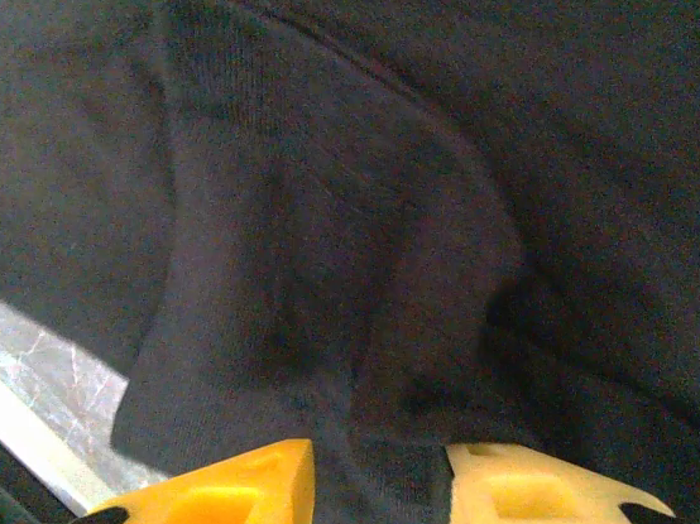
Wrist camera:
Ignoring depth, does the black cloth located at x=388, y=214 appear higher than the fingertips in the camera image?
yes
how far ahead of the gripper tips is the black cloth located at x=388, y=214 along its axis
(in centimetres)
1.5 centimetres
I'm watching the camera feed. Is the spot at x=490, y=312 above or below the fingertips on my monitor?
above
